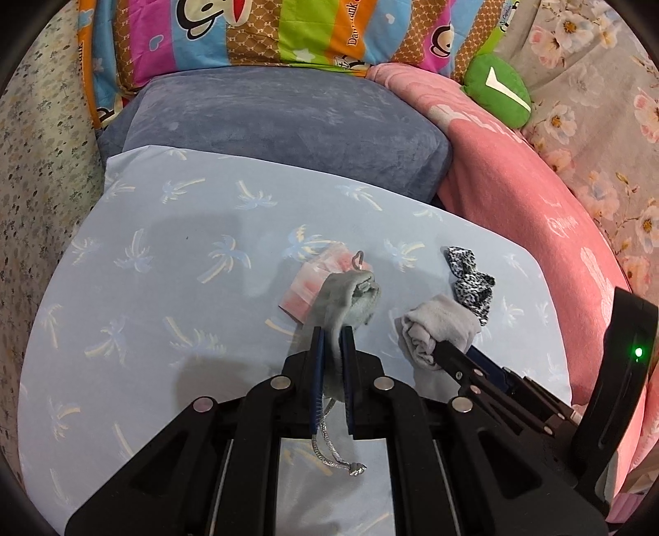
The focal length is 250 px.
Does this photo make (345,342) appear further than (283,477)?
No

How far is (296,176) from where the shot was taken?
28.2 centimetres

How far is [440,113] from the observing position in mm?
530

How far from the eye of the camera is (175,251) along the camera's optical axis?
0.194 m

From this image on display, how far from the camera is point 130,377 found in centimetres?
12.8

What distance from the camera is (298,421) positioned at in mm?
65

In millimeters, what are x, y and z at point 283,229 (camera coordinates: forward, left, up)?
(235, 49, 38)

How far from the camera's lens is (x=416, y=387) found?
0.603 ft

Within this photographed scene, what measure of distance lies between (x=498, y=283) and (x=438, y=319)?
6.62 inches

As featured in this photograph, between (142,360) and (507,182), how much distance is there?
2.086ft

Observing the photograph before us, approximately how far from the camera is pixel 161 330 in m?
0.156

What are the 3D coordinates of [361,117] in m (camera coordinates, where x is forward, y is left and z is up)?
(0.457, -0.054, 0.316)

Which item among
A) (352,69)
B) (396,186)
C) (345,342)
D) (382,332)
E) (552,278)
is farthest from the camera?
(352,69)

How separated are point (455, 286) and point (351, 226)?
0.125m

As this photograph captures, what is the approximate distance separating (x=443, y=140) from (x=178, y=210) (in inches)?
23.22

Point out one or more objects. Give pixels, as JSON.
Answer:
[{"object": "drawstring pouch", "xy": [346, 302]}]

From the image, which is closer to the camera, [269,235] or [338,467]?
[338,467]

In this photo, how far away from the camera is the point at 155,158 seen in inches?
9.82
